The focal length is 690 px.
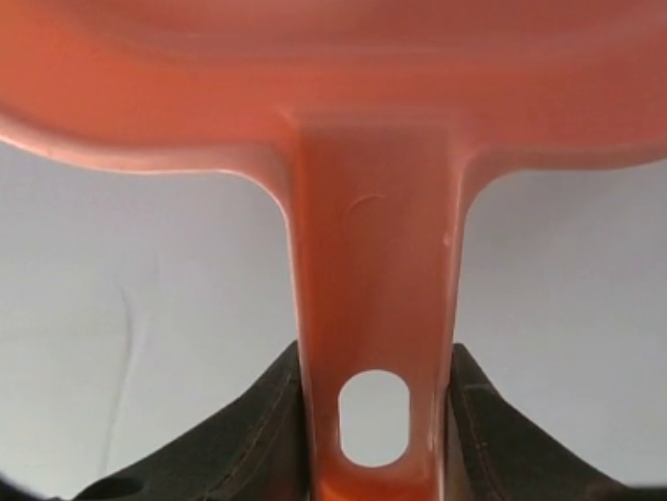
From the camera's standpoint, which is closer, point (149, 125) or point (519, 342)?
point (149, 125)

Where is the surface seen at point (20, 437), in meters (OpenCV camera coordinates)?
(-0.073, 0.044, 0.169)

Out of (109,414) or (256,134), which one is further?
(109,414)

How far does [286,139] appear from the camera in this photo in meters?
0.097

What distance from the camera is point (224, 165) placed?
0.317 feet

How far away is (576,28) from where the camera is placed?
11.0 centimetres

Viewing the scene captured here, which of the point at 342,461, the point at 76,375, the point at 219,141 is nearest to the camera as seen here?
the point at 219,141

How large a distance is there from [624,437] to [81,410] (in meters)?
0.150

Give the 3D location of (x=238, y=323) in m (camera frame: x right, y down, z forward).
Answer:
(-0.023, 0.018, 0.170)

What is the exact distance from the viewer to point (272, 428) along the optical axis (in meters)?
0.093

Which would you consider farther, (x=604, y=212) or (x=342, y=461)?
(x=604, y=212)

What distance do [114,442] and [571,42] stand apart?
5.40 inches

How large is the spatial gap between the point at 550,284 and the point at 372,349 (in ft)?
0.287

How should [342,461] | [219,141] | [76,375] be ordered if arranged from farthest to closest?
1. [76,375]
2. [342,461]
3. [219,141]

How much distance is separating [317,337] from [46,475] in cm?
9.9

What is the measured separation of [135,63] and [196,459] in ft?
0.195

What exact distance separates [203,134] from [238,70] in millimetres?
16

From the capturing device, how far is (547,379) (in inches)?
7.38

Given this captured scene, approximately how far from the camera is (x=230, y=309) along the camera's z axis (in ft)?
0.554

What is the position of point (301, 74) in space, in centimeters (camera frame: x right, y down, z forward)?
(-0.5, -2.7, 10.7)

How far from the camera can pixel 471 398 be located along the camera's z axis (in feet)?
0.331

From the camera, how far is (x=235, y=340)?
171mm

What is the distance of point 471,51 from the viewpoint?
11.1cm
